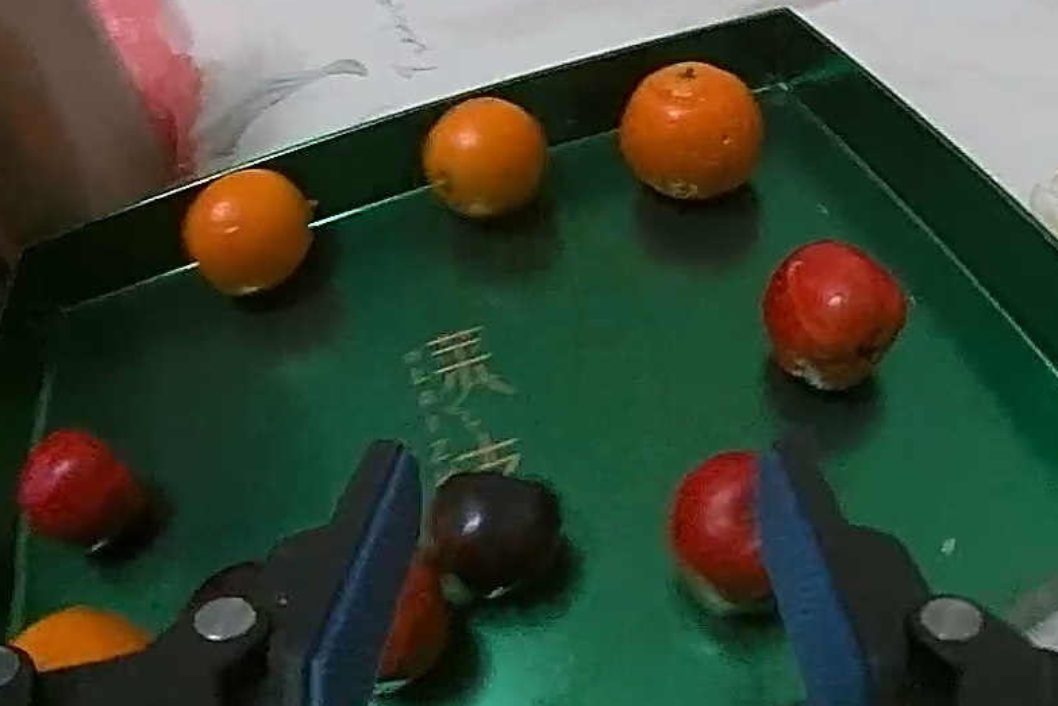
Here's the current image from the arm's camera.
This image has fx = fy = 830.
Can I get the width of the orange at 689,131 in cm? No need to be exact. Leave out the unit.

4

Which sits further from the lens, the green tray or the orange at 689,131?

orange

